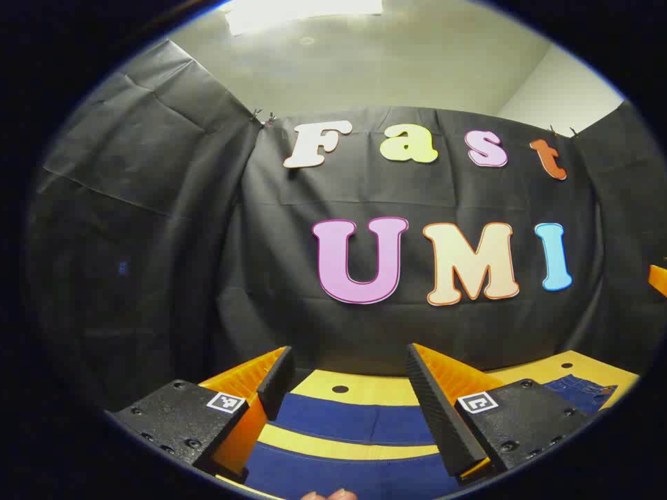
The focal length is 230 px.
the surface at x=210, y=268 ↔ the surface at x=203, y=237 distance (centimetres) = 12.9
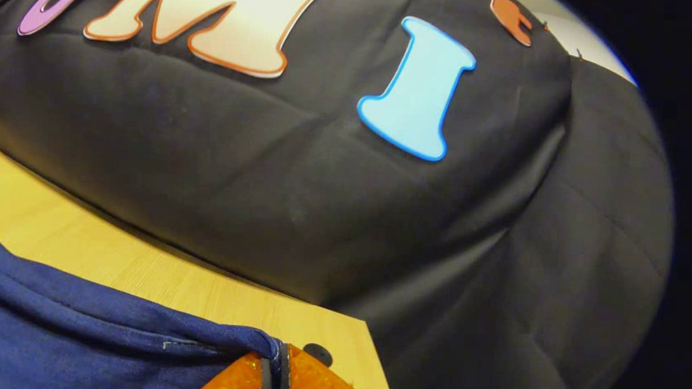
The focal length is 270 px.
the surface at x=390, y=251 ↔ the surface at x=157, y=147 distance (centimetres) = 43.3
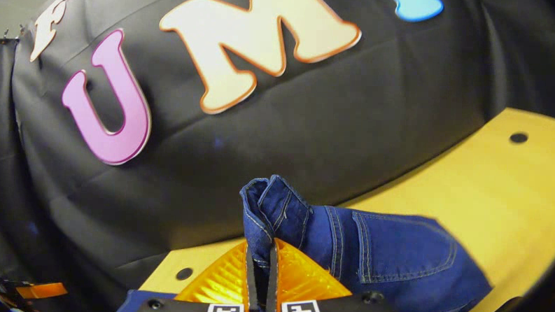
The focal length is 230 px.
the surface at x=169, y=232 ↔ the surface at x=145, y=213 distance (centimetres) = 10.0
